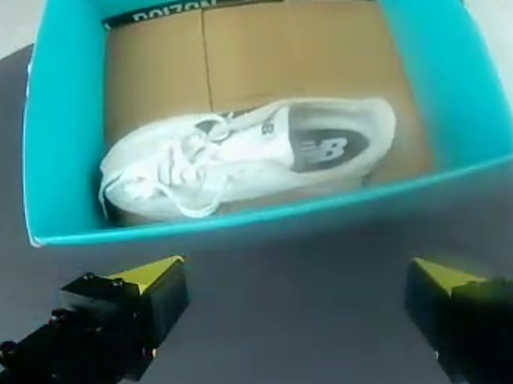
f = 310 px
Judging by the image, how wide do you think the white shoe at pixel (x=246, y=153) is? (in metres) Best guess: 0.071 metres.
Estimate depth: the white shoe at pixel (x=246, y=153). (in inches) About 9.4 inches.
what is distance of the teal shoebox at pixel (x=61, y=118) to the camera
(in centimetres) Its depth is about 22.2 centimetres.
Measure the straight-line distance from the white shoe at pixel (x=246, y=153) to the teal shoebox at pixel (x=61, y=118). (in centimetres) It's about 18.1 centimetres.
